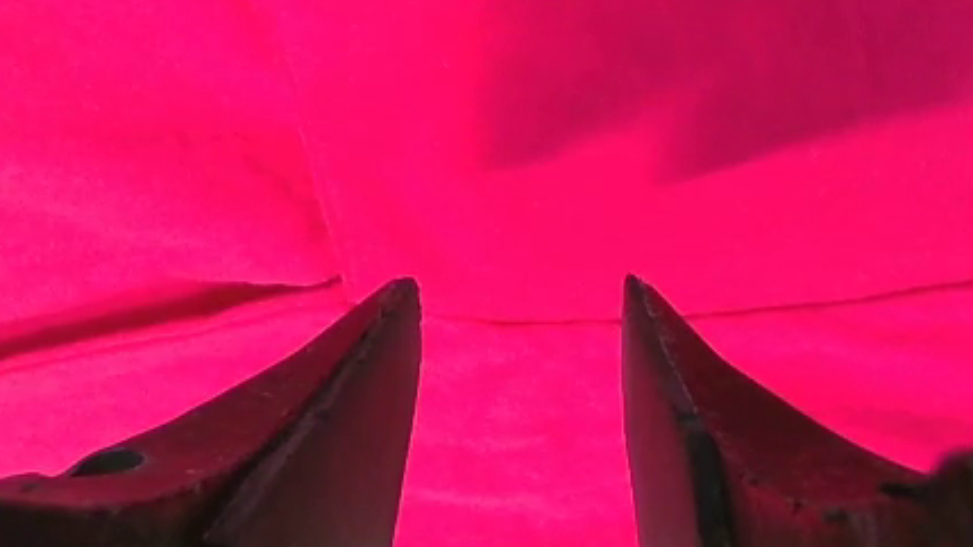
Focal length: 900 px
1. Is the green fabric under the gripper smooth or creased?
The fabric is bright pink rather than green, and it has some creases.
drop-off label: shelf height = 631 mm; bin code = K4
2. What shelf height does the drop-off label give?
631 mm
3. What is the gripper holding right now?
Nothing is visible between the gripper's two open fingers.
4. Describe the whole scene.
Two dark, pointed gripper fingers reach in from the bottom of the view, with a gap between them. Behind them is a bright pink fabric surface with a few creases or seams, and a darker shadow falls across the upper right.
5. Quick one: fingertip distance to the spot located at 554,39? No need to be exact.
around 48 mm
